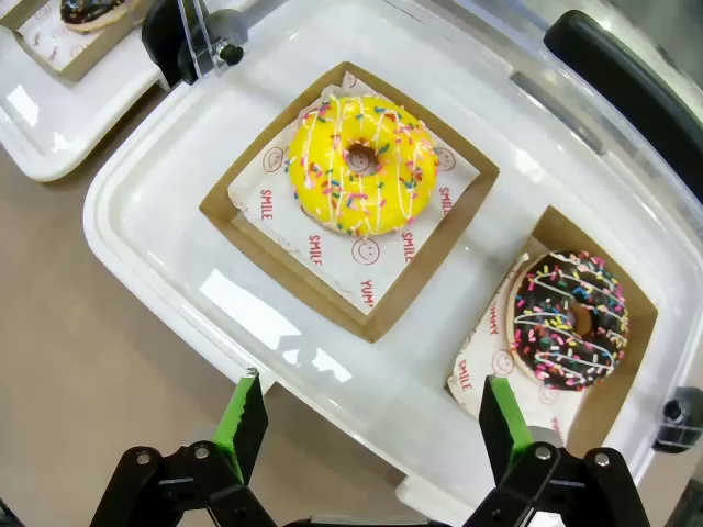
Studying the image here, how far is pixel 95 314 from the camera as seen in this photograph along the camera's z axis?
23.3cm

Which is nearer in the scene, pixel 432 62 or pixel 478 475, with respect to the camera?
pixel 478 475

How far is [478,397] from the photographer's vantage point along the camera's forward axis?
235 mm

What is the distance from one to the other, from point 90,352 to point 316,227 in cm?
17.9

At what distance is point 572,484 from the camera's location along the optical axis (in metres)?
0.081

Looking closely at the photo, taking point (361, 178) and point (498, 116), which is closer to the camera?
point (361, 178)

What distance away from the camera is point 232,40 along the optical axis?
0.727ft

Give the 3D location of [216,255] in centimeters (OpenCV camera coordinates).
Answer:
(-8.6, -1.0, 24.1)

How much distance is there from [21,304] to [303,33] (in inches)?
11.85

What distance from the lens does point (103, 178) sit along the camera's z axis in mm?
222

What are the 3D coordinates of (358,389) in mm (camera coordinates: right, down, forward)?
(3, 72, 239)

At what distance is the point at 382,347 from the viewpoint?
0.801 feet

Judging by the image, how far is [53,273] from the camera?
234 millimetres

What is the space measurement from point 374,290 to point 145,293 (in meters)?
0.140

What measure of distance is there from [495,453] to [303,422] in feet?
0.499

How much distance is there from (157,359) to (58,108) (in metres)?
0.222

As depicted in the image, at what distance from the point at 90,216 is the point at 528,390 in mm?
308

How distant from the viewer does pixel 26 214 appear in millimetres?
237

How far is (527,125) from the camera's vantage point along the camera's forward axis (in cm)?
28.4

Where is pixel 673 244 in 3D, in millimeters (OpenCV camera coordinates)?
(295, -25, 282)
